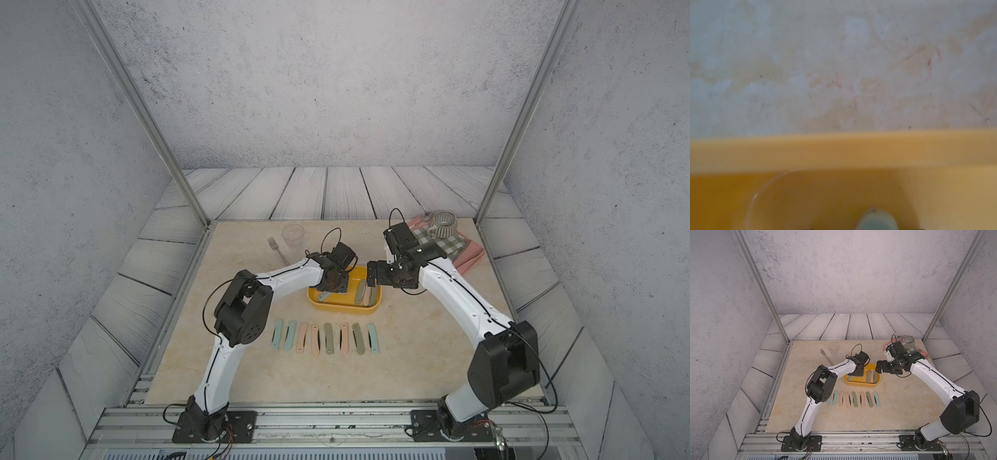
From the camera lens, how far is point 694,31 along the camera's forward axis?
9.6 centimetres

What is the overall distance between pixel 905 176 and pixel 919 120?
2.6 centimetres

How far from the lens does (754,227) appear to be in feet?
0.296

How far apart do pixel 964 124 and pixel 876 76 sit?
4.7 cm

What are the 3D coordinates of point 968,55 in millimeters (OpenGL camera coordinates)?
(58, 26, -84)

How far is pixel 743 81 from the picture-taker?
9.4 cm

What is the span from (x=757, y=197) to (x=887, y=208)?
63 millimetres

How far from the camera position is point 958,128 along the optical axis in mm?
84

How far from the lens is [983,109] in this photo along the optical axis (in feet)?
0.273

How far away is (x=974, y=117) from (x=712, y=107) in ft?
0.417

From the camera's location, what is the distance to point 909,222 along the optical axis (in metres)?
0.082

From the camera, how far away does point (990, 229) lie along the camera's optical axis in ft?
0.256

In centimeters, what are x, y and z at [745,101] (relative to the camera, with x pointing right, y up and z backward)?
(-4.8, 0.6, -9.4)

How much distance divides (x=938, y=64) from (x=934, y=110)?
0.80 inches

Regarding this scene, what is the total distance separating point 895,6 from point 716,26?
86 mm

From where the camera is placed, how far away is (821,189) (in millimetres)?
87

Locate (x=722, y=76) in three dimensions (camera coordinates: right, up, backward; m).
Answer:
(-0.058, 0.017, -0.095)

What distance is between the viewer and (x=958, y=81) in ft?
0.276
